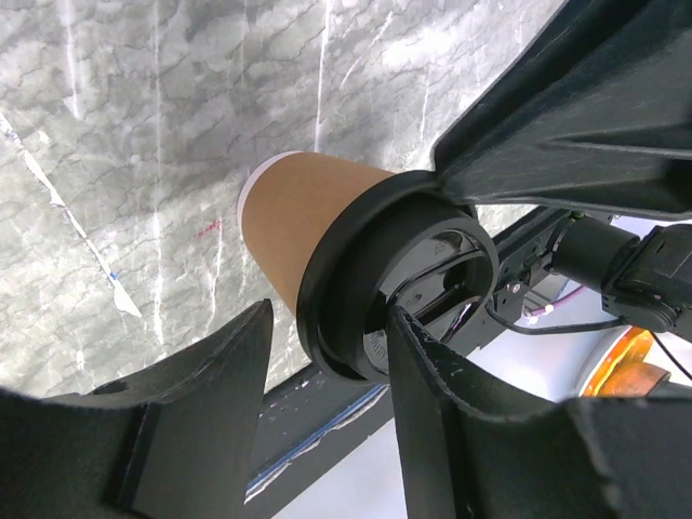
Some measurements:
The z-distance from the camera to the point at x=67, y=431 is 4 centimeters.
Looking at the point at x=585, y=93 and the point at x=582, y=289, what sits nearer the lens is the point at x=585, y=93.
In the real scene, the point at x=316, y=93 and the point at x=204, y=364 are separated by 16 centimeters, point to point.
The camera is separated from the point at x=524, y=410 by 6 centimeters.
